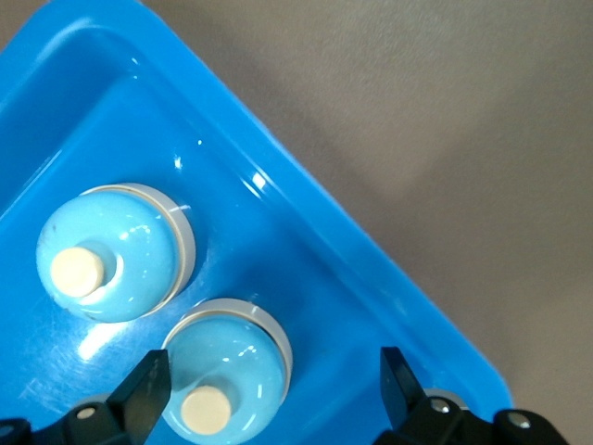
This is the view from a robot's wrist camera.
Going by the picture from the wrist, should the gripper shift up or shift down to point at the tray at 107,101?
Options: up | down
Answer: up
What advance is still needed to bring the fingertips level with the tray at 107,101?
Answer: 0.6 inches.
Starting from the current fingertip position, how should the arm move in the gripper frame to reach the cream button at 77,271?
Options: left by 2.8 inches, down by 1.8 inches, back by 1.0 inches | right by 2.8 inches, up by 1.8 inches, back by 1.0 inches | left by 2.8 inches, up by 1.8 inches, back by 1.0 inches | right by 2.8 inches, down by 1.8 inches, back by 1.0 inches
Answer: left by 2.8 inches, up by 1.8 inches, back by 1.0 inches
Does the tray at 107,101 lie left or right of the jaws?
Options: left | right
Answer: left
